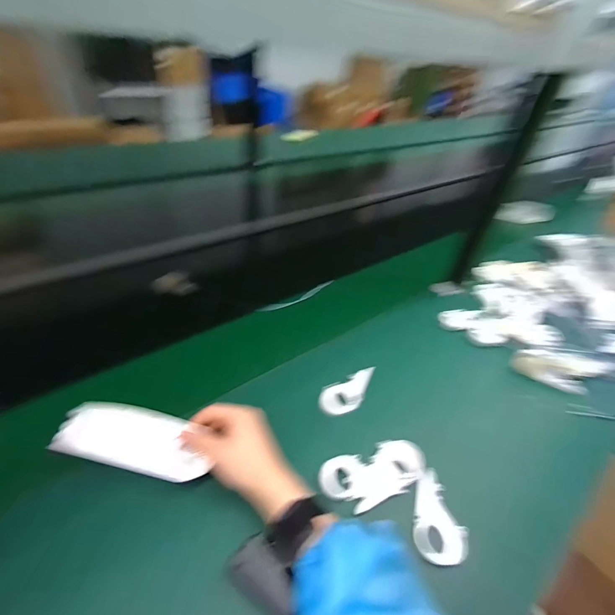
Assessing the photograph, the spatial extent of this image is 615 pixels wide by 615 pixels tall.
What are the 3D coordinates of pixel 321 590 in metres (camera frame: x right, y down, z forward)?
(0.011, 0.229, 0.262)

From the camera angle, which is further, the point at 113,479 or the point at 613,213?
the point at 613,213

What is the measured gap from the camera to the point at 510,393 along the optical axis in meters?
0.55

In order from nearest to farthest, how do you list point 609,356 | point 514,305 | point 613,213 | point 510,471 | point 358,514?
point 358,514 → point 510,471 → point 609,356 → point 514,305 → point 613,213

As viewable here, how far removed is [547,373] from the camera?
548mm

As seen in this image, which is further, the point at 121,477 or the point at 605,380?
the point at 605,380

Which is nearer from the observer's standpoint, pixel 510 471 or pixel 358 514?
pixel 358 514

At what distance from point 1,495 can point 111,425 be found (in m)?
0.16

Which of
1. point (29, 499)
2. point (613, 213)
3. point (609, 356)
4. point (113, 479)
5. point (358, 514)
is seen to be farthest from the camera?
point (613, 213)

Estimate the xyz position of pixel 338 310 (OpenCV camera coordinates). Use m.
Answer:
(0.067, 0.006, 0.697)

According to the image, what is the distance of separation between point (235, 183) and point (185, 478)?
1.34 metres

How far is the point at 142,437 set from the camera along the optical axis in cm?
37.6

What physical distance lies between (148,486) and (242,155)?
1212 mm

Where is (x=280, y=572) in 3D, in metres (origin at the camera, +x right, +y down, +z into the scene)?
(-0.024, 0.241, 0.296)

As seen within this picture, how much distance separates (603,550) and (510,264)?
0.69 meters

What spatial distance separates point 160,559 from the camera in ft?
1.40

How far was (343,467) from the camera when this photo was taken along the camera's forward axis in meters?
0.40

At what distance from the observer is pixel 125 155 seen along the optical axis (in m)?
1.54

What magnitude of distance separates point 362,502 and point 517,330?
454 millimetres

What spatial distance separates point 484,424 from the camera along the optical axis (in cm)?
55.4

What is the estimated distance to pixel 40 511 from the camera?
400 millimetres

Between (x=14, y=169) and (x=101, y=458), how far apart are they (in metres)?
1.33

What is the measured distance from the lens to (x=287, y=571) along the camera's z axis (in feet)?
0.97
